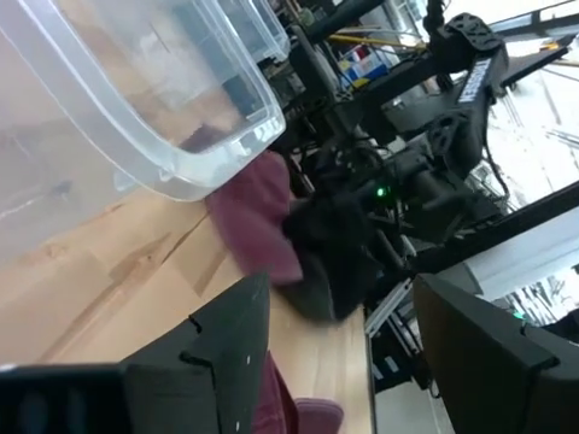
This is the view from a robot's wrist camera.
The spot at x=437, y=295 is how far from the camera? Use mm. 88mm.
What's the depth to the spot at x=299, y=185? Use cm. The camera is 75.5cm from the spot at x=299, y=185.
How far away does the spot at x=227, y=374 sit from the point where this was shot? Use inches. It's about 2.6in away.
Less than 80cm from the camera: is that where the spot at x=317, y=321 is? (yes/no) Yes
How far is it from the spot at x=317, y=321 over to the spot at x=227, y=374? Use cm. Looks like 49.7cm.
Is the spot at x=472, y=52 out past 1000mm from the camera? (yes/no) No
